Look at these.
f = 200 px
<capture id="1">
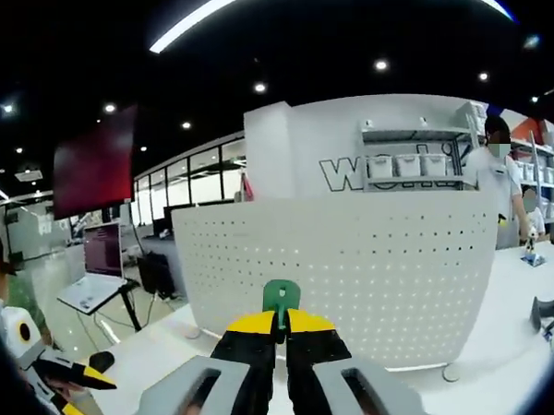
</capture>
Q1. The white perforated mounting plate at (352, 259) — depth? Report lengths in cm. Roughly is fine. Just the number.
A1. 28

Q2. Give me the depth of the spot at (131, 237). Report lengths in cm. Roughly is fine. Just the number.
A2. 376

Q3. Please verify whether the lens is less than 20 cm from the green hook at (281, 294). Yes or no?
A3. Yes

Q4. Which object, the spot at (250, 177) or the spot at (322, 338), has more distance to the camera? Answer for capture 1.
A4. spot at (250, 177)

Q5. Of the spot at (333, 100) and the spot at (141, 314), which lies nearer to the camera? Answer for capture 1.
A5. spot at (141, 314)

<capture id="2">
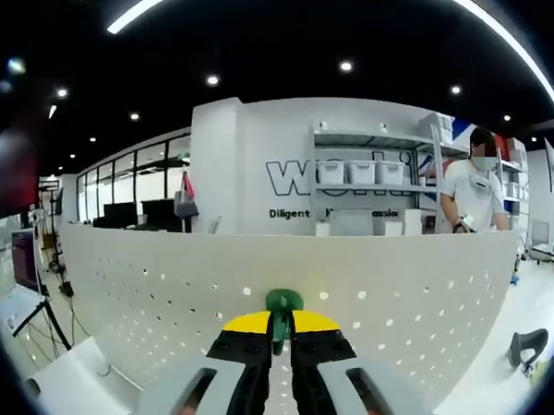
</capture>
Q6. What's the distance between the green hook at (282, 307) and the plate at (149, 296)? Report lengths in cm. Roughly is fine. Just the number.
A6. 13

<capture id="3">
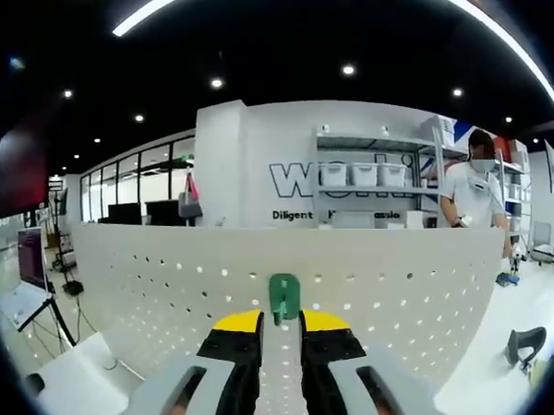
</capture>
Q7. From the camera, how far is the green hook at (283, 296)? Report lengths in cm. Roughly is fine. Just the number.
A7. 15

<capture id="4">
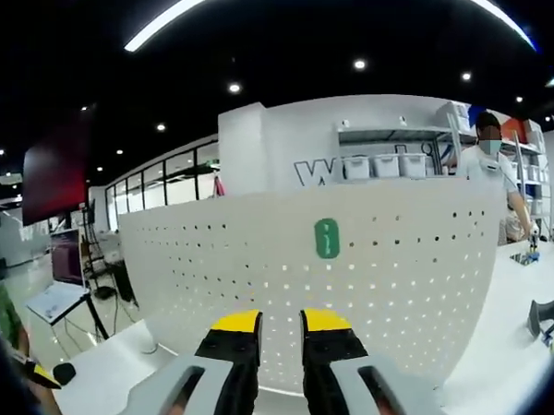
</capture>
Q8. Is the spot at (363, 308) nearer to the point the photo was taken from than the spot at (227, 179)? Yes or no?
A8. Yes

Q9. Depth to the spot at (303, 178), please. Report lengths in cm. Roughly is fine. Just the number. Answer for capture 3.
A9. 255

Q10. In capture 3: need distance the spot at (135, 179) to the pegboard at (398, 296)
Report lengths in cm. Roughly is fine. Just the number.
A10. 502

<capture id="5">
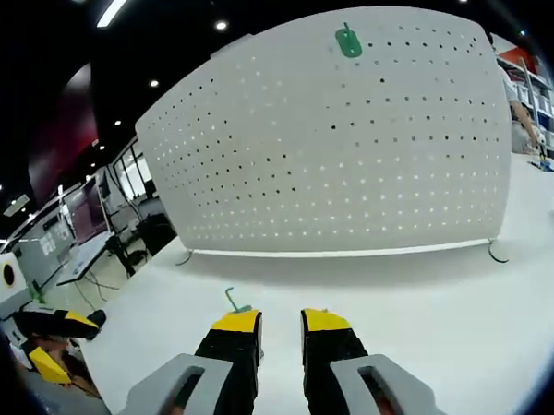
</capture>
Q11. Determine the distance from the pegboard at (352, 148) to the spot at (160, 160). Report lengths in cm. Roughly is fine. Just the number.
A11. 38

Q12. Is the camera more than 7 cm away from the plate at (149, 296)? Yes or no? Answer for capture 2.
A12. Yes

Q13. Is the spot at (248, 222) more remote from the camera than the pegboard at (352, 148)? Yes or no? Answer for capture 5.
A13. Yes

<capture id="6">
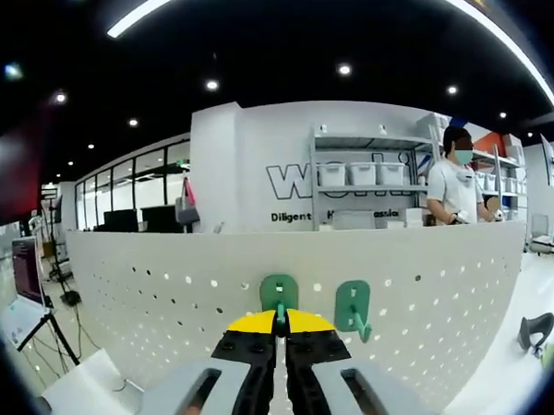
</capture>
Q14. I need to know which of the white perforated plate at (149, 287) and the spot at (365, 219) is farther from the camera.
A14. spot at (365, 219)

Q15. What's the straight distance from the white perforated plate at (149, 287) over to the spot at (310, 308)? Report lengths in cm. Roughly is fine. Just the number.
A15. 16

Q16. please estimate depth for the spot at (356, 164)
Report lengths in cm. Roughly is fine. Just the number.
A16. 189

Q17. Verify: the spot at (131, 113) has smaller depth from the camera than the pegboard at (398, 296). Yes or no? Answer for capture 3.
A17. No

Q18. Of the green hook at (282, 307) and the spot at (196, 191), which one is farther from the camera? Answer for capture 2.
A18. spot at (196, 191)

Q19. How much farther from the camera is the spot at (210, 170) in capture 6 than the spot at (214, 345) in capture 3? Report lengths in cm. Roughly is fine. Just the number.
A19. 239

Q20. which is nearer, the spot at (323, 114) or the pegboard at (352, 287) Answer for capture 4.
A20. pegboard at (352, 287)

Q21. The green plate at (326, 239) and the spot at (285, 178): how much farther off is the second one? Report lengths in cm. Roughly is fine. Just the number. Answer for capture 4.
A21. 252

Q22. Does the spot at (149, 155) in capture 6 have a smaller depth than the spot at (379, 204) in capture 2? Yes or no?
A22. No

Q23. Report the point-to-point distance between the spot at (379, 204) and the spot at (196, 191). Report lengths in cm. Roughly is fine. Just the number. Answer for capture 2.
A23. 246

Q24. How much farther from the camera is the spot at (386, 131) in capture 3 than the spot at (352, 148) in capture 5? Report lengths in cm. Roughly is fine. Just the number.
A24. 155

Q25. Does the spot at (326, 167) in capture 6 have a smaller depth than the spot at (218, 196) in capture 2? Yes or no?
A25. Yes

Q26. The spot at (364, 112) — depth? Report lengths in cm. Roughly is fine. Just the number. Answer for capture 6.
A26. 237

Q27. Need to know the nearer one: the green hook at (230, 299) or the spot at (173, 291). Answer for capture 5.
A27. green hook at (230, 299)

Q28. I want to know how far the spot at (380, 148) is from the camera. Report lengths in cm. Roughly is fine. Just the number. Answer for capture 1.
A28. 229

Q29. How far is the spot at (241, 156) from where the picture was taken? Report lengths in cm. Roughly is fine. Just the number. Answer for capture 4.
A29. 265

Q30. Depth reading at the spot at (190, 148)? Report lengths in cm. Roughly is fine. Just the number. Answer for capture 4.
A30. 385

